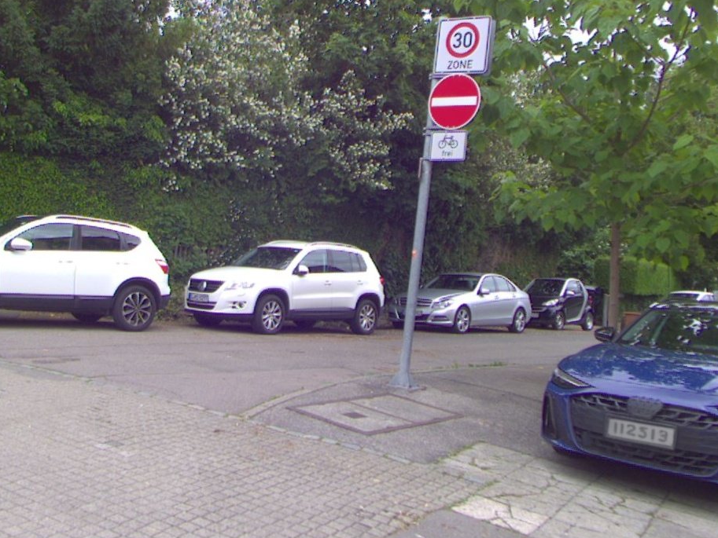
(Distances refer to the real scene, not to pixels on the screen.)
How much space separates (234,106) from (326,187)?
2917 mm

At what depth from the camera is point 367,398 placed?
802 cm

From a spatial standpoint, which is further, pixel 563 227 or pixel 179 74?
pixel 179 74

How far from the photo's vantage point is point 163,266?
11.9 meters

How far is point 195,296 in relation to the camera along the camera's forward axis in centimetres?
1313

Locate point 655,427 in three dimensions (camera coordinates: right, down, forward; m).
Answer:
(2.08, 1.08, 5.82)

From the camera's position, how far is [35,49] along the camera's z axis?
12.4m

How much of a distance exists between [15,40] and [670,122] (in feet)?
32.0

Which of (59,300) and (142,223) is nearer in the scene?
(59,300)

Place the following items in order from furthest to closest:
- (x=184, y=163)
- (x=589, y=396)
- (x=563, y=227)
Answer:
(x=184, y=163)
(x=563, y=227)
(x=589, y=396)

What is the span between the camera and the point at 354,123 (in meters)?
16.4

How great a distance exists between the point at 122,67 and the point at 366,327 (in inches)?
258

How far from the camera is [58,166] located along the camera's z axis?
43.6ft

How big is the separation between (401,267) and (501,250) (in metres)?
5.20

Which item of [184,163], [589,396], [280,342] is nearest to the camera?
[589,396]

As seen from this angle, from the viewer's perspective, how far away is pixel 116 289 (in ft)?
36.6

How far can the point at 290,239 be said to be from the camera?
54.0 ft

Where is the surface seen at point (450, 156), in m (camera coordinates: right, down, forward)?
(0.97, -1.18, 8.60)

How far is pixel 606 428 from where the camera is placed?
19.0 feet

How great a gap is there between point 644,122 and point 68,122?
9153mm

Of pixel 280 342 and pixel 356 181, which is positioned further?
pixel 356 181

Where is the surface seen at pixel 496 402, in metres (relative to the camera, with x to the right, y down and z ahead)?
(1.45, 1.38, 8.62)

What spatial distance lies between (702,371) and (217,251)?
419 inches
